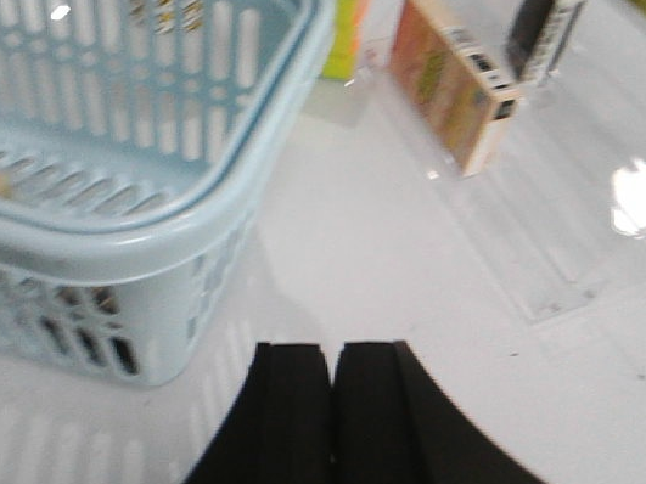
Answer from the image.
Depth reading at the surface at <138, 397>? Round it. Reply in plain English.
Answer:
Around 37 centimetres.
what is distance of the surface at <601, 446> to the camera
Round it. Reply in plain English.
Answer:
38 centimetres from the camera.
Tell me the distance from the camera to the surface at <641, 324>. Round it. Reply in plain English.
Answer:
It's 44 centimetres away.
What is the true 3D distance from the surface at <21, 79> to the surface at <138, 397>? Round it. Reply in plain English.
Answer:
Just about 25 centimetres.
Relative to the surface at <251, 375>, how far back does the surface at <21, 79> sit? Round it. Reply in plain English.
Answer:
33 centimetres, approximately.
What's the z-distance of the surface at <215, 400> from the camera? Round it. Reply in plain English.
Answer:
Depth: 37 centimetres.
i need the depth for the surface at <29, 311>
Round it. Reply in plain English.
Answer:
Roughly 30 centimetres from the viewpoint.
